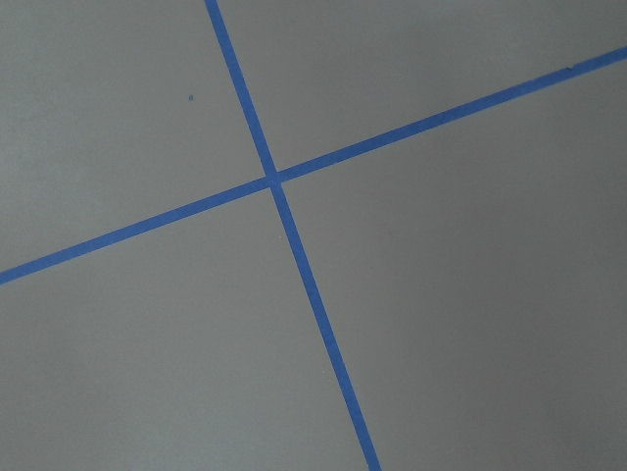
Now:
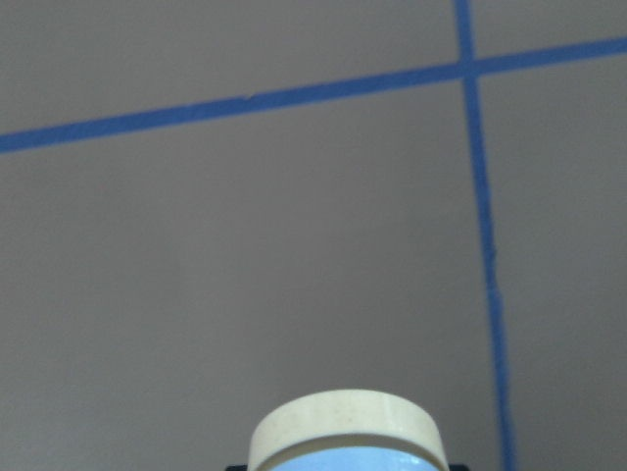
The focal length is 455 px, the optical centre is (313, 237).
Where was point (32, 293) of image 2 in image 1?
[457, 205]
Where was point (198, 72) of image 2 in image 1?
[547, 32]
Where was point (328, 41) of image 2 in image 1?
out of view
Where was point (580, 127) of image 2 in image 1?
out of view
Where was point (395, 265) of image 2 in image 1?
out of view
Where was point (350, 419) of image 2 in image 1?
out of view
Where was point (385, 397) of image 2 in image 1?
out of view
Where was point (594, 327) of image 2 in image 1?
out of view
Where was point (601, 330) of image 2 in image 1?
out of view
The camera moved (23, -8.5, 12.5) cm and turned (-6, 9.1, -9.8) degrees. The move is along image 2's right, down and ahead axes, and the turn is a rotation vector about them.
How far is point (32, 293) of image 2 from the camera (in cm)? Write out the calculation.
Same point in image 1: (457, 205)
Lens distortion: small
Without the rotation = (457, 205) rotated by (6, -9.1, 9.8) degrees = (389, 177)
Shift in x = 389 - 32 = 357 px
Pixels from centre = 389 - 313 = 76 px
Depth = (focal length * move right - pixels from centre * move ahead) / shift = (455 * 23 - 76 * 12.5) / 357 = (10465 - 950) / 357 = 9515 / 357 = 26.7 cm
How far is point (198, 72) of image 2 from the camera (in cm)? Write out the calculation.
Same point in image 1: (547, 32)
Lens distortion: small
Without the rotation = (547, 32) rotated by (6, -9.1, 9.8) degrees = (504, 26)
Shift in x = 504 - 198 = 306 px
Pixels from centre = 504 - 313 = 191 px
Depth = (focal length * move right - pixels from centre * move ahead) / shift = (455 * 23 - 191 * 12.5) / 306 = (10465 - 2387.5) / 306 = 8077.5 / 306 = 26.4 cm
